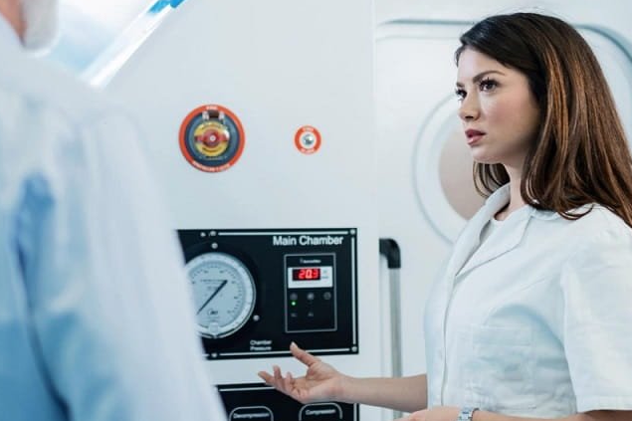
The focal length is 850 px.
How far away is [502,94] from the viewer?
4.97ft

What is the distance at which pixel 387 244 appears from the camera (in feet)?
7.06

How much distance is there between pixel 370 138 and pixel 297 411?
0.59 metres

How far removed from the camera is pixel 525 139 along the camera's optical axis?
153cm

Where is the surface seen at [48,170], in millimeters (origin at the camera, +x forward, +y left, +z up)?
(721, 232, 34)

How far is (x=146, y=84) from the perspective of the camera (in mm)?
1706

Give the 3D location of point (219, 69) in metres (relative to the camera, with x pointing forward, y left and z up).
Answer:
(1.73, 0.20, 0.29)

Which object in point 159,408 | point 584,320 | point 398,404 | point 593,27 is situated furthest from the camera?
point 593,27

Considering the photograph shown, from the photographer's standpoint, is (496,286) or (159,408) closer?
(159,408)

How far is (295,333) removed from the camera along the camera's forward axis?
1.78 meters

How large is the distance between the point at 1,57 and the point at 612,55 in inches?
74.7

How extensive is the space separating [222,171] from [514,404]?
2.37 ft

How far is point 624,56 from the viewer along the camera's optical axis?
7.64 feet

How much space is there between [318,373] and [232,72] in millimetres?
640

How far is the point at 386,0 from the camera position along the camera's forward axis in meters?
2.09

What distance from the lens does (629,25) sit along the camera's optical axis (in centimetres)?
228

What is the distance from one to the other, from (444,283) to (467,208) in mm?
605

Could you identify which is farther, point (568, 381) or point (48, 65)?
point (568, 381)

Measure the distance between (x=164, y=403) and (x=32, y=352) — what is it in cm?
13

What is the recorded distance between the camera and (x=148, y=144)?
169 centimetres

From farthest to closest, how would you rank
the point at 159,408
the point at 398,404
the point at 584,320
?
the point at 398,404 > the point at 584,320 > the point at 159,408

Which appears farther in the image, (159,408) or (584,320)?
(584,320)

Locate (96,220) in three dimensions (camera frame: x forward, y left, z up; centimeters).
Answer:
(73, 19, -1)
